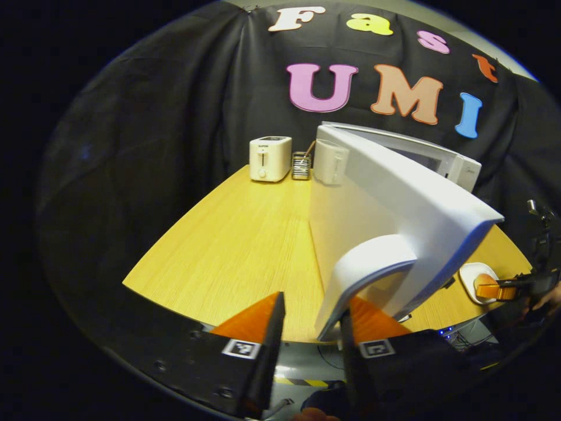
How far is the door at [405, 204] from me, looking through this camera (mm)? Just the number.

82

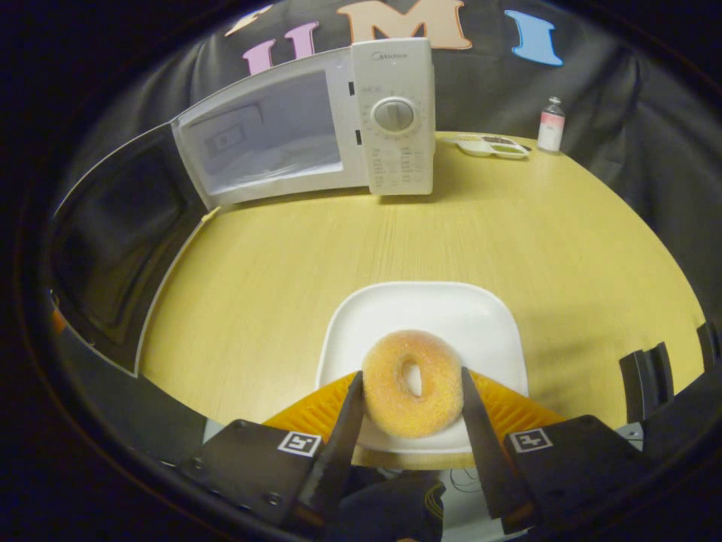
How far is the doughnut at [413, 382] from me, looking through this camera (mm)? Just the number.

135

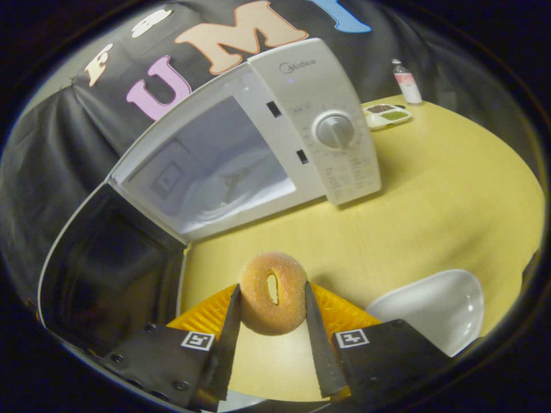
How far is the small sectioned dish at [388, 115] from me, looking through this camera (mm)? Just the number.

359

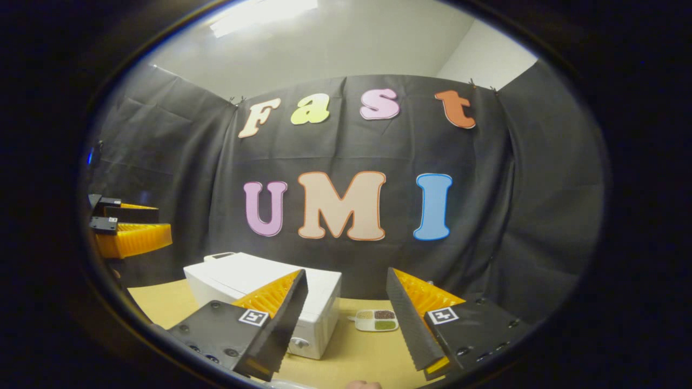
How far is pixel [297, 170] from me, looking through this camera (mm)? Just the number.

753

